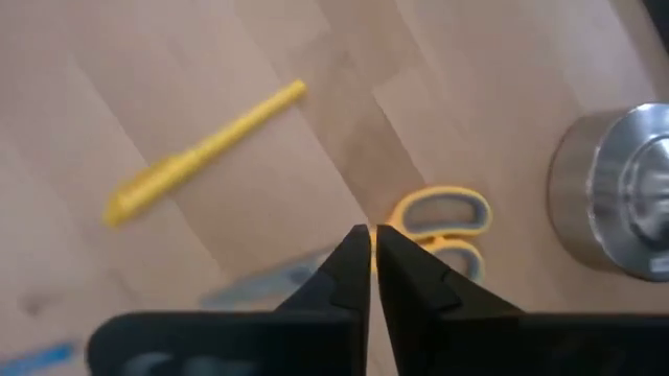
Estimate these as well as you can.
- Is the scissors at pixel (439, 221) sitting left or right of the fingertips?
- right
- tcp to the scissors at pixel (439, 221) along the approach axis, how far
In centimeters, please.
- about 11.3 cm
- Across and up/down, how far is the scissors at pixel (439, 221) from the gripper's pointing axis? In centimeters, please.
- 6.2 cm right, 4.9 cm down
